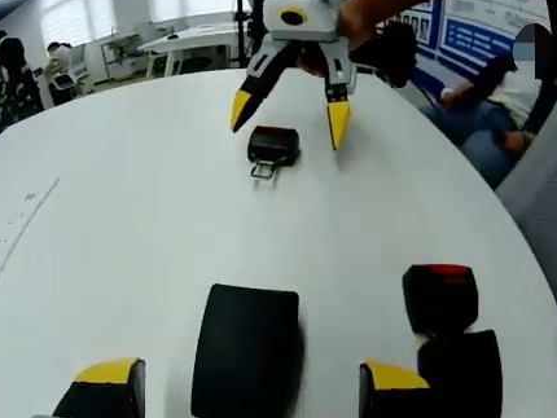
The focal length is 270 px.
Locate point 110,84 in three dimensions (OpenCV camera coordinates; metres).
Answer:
(-2.367, -1.899, 3.174)

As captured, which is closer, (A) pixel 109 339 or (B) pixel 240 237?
(A) pixel 109 339

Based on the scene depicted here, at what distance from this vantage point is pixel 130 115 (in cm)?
41.7

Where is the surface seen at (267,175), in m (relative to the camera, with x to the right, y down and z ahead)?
(-0.010, -0.033, 0.267)

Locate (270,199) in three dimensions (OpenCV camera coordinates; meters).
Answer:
(-0.007, -0.008, 0.243)

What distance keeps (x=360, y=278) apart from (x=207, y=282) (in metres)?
0.107

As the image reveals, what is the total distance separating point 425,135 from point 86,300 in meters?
0.463

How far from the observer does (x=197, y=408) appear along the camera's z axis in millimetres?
99

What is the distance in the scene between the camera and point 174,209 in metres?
0.233

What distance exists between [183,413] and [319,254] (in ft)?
0.464

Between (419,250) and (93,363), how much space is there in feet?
0.836

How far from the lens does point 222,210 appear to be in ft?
0.761

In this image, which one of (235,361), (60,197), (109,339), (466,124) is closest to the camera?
(235,361)

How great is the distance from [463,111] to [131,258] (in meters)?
1.276

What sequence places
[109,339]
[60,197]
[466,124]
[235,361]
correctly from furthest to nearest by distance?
[466,124], [60,197], [109,339], [235,361]

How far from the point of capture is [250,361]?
0.114 meters

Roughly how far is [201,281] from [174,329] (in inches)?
1.55

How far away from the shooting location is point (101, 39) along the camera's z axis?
2.845 metres

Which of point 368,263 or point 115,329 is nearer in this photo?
point 115,329

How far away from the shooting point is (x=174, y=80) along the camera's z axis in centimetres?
57.0

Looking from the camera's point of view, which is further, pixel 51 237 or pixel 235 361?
pixel 51 237

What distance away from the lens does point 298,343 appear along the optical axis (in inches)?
5.84

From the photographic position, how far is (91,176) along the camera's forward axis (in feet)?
0.907
